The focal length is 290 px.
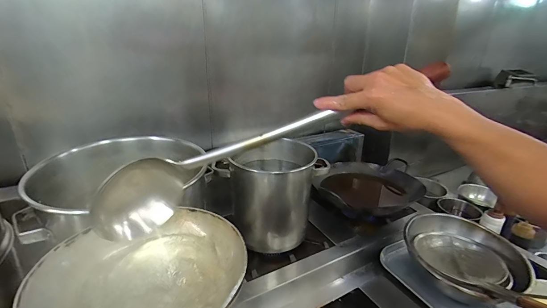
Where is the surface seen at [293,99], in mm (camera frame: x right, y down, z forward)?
(84, -224, 1194)

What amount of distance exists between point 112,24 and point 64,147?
0.40 meters

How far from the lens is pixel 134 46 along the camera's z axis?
35.92 inches

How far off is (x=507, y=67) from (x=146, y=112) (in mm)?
2088

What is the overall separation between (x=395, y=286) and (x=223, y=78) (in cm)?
87.4

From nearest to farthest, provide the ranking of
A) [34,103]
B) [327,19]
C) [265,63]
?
[34,103], [265,63], [327,19]

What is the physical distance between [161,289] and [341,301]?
0.54 m

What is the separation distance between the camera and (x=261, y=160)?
0.94 m

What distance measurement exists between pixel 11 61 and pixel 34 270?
0.65m

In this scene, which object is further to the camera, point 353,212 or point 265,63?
point 265,63

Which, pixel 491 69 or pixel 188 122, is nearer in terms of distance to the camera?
pixel 188 122

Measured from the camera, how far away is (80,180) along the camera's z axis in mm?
659

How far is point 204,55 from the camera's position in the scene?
3.196ft

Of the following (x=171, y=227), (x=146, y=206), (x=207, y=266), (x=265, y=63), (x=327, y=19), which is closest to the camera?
(x=146, y=206)

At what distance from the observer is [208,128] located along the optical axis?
3.632 feet

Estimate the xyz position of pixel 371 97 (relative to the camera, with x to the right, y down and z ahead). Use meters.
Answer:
(0.124, -0.070, 0.363)

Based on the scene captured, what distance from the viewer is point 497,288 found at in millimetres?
690

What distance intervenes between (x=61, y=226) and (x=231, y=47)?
2.491 feet

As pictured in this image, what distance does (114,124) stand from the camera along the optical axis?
36.59 inches

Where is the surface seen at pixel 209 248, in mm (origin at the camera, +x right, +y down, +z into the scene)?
(-111, 163, 499)

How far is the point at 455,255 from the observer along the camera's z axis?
0.92 meters

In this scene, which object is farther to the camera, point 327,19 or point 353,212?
point 327,19

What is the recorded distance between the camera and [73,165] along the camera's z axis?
2.109 ft
